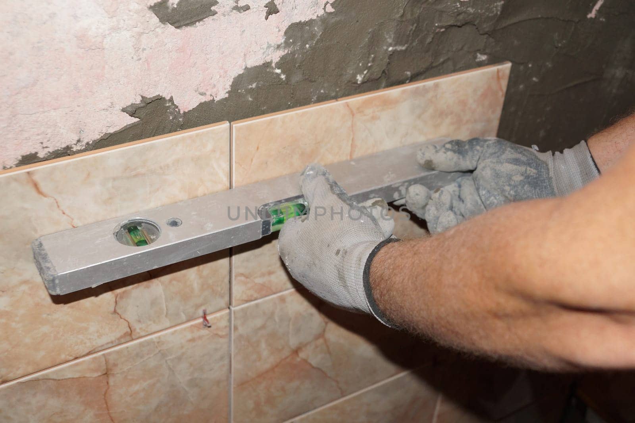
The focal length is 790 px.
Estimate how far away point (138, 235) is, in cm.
73.9
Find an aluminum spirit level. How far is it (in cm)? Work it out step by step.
Location: (210, 222)
Edges: (39, 267), (458, 175)
Size in the image = sqrt((458 - 39)**2 + (267 - 175)**2) = 429 px
Actual size ~ 40.3 cm
Depth = focal length * actual size / size in the image = 790 * 40.3 / 429 = 74.2 cm
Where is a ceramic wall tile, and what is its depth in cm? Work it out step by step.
Location: (352, 141)
Edges: (233, 263), (508, 63)
Size in the image = sqrt((508 - 233)**2 + (263 - 63)**2) = 340 px
Actual size ~ 36.6 cm
Depth = focal length * actual size / size in the image = 790 * 36.6 / 340 = 85.0 cm
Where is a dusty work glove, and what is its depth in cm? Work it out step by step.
Location: (495, 178)
Edges: (407, 191), (593, 161)
Size in the image = sqrt((593 - 407)**2 + (191 - 161)**2) = 188 px
Actual size ~ 19.9 cm
Depth = focal length * actual size / size in the image = 790 * 19.9 / 188 = 83.6 cm
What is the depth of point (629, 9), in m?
0.971
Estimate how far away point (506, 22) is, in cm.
87.8
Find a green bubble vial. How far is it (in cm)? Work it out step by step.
Location: (286, 212)
Edges: (271, 221), (305, 201)
Size in the image = sqrt((305 - 271)**2 + (221 - 201)**2) = 39 px
Actual size ~ 4.0 cm
Depth = focal length * actual size / size in the image = 790 * 4.0 / 39 = 81.0 cm
